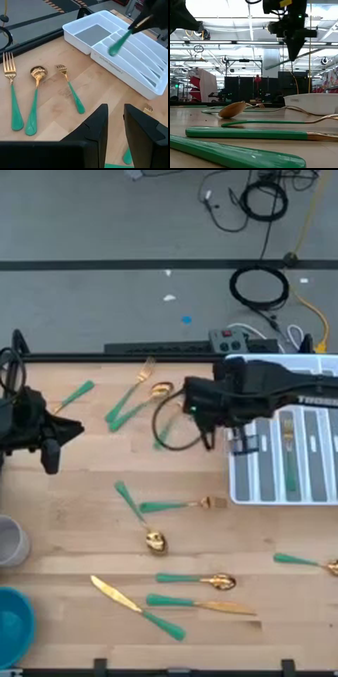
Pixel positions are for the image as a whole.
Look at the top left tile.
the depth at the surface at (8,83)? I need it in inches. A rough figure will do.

approximately 15 inches

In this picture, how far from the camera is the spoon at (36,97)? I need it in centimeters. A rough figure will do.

approximately 37 centimeters

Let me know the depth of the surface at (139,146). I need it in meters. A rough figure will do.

approximately 0.07 meters

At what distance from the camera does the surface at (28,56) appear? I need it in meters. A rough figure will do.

approximately 0.45 meters

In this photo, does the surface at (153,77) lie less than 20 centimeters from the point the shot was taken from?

no

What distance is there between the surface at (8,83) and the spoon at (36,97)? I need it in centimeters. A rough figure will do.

approximately 8 centimeters

